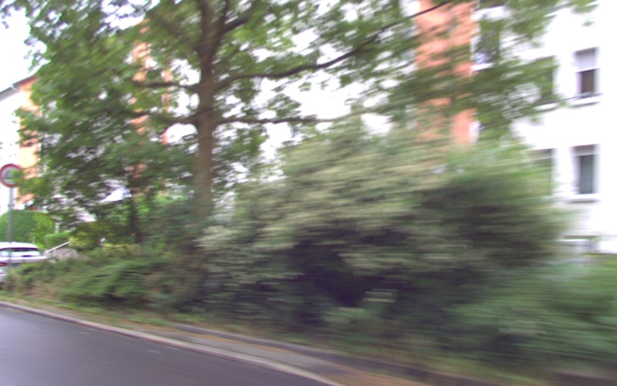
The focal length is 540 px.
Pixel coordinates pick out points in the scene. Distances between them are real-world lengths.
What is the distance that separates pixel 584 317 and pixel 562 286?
497mm

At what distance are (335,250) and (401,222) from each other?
1.10 meters

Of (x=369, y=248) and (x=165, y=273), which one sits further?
(x=165, y=273)

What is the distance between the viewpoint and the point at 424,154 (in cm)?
543

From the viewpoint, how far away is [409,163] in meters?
5.49

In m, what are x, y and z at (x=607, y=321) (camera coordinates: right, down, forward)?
(2.92, 1.22, 5.07)

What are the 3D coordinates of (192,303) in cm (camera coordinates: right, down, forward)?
(-182, 170, 847)

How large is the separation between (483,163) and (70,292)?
841 centimetres

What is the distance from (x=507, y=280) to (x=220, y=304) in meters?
4.09

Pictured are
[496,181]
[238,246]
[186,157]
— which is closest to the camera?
[496,181]

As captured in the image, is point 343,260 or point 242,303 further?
point 242,303

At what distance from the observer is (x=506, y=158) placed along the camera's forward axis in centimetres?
487

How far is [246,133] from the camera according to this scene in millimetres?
14272

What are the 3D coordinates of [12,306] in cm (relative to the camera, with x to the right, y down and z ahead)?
(-617, 232, 1134)

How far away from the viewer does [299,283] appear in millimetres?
7051

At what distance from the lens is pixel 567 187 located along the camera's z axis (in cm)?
487

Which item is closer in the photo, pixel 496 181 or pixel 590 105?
pixel 496 181

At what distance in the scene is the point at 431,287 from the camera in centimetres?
564

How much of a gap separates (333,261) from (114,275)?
16.5 ft

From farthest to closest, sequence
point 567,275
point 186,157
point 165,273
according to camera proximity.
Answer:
point 186,157
point 165,273
point 567,275

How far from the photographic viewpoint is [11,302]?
11.8 metres

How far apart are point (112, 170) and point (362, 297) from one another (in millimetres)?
7378

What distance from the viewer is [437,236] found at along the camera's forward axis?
530 cm
